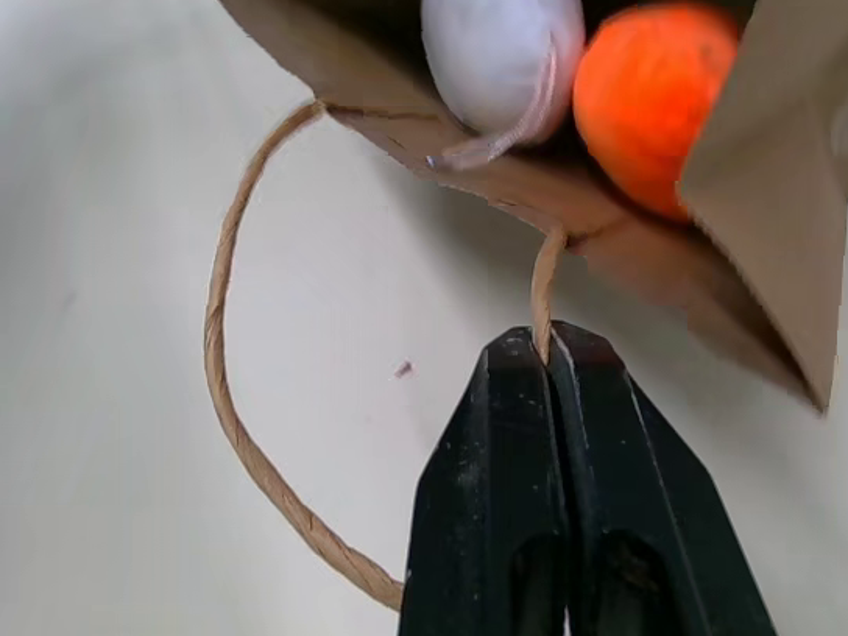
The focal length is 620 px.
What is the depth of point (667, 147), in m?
0.156
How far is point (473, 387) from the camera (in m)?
0.077
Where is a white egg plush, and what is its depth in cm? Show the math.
Location: (504, 24)
Edge pixels: (424, 41), (583, 41)
Size in the image = 583 - 424 = 159 px
Actual size ≈ 4.7 cm
Depth = focal length * actual size / size in the image = 620 * 4.7 / 159 = 18.3 cm
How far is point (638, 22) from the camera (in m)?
0.165
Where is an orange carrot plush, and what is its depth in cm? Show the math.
Location: (655, 63)
Edge pixels: (620, 186), (673, 4)
Size in the image = sqrt((673 - 620)^2 + (186 - 4)^2) = 190 px
Actual size ≈ 5.2 cm
Depth = focal length * actual size / size in the image = 620 * 5.2 / 190 = 17.0 cm
